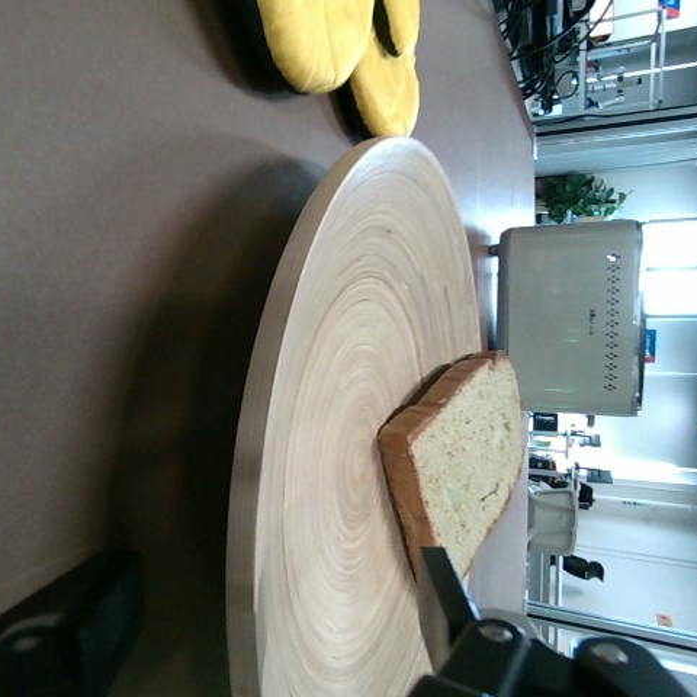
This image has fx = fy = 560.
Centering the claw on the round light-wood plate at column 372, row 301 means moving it four centimetres right and eight centimetres up.
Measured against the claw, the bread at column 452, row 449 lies right.
